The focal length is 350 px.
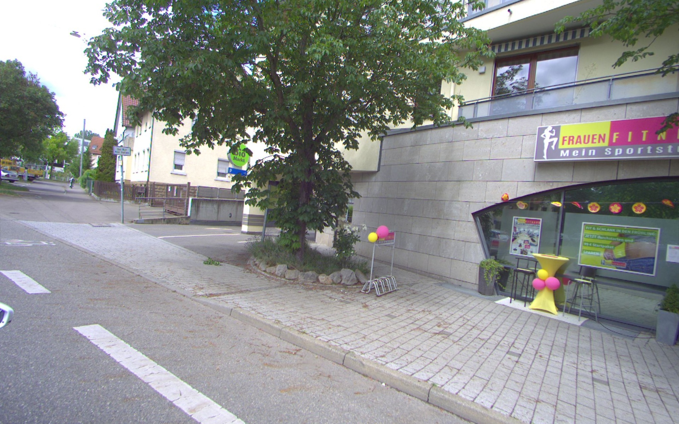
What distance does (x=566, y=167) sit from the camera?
7523mm

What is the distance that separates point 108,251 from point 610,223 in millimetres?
11222

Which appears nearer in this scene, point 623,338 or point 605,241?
point 623,338

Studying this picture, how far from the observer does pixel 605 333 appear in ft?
20.6

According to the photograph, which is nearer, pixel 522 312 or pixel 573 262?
pixel 522 312

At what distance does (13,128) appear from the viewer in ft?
63.0

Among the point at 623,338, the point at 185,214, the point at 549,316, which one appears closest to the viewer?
the point at 623,338

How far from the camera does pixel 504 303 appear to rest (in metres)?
7.69

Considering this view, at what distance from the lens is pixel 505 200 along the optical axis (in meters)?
8.40

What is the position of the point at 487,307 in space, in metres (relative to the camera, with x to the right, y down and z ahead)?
(3.00, 1.70, 7.15)

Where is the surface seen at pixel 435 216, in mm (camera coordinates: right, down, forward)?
(2675, -135, 9878)

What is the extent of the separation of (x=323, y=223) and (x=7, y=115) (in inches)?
837

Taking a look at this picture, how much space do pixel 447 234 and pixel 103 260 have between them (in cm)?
825

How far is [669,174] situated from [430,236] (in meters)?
5.12

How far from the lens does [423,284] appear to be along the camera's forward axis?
868 cm

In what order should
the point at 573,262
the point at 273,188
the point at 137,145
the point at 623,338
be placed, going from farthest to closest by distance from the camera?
the point at 137,145
the point at 273,188
the point at 573,262
the point at 623,338

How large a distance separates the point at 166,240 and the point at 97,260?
3709 mm

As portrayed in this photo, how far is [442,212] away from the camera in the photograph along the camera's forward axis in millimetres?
9683

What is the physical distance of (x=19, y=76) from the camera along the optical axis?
19412 millimetres

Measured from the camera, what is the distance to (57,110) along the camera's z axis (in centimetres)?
2116

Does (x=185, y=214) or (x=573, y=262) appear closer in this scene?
(x=573, y=262)

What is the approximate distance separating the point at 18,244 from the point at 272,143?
6045mm

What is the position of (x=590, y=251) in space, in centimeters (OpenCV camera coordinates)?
(521, 60, 729)
